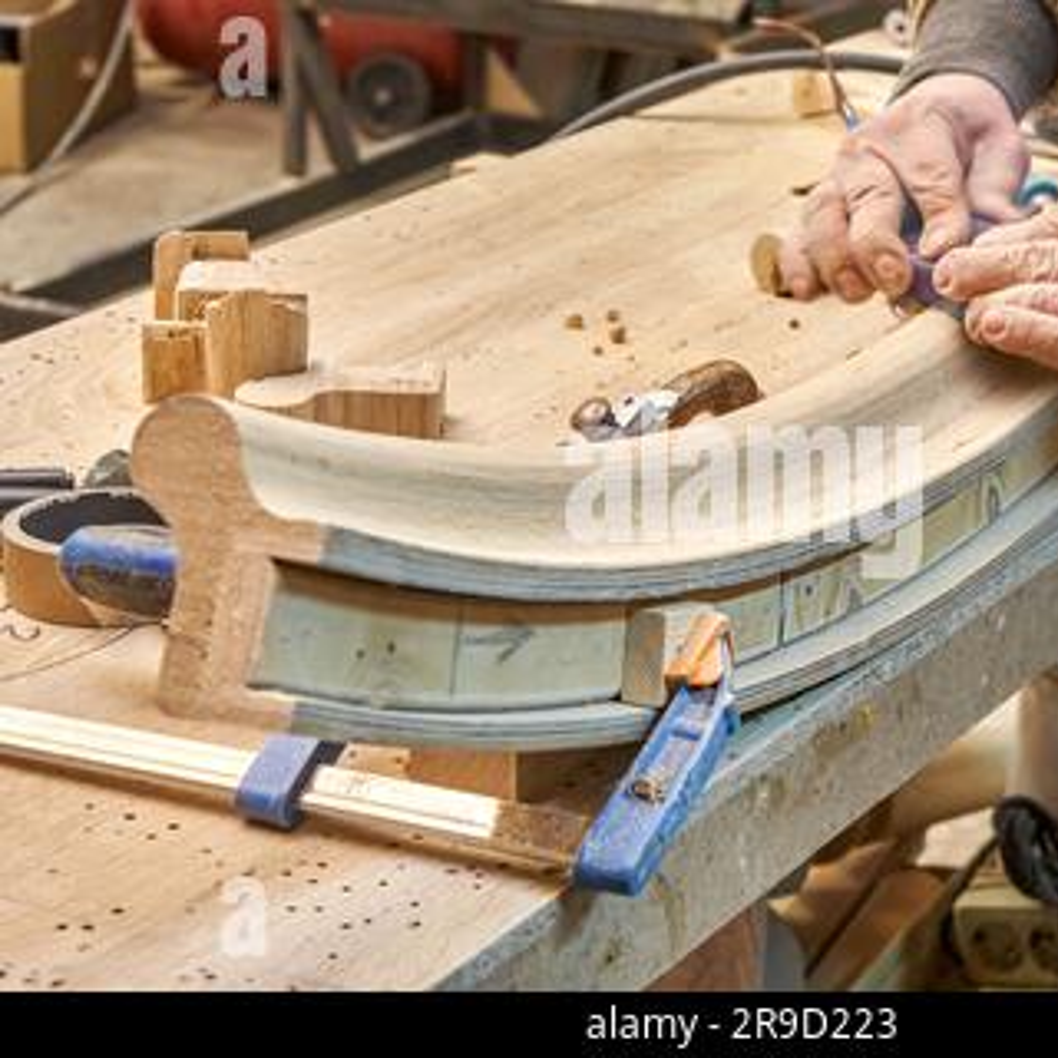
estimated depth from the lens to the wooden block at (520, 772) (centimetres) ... 160.3
